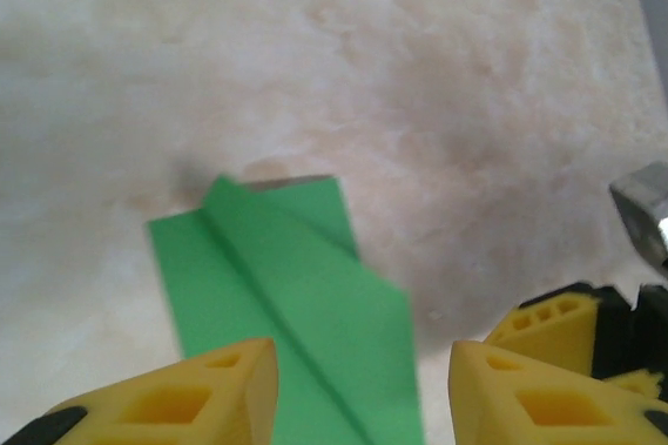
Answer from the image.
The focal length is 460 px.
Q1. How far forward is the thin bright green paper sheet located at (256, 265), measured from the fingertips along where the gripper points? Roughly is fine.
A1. 9 centimeters in the pointing direction.

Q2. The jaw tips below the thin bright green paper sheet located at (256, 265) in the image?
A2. Yes.

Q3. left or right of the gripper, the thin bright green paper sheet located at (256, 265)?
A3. The answer is left.

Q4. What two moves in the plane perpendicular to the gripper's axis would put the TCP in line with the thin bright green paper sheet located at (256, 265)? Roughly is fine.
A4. It's 4 centimeters to the left and 4 centimeters down in the gripper's frame.

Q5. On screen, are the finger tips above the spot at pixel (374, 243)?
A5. No.

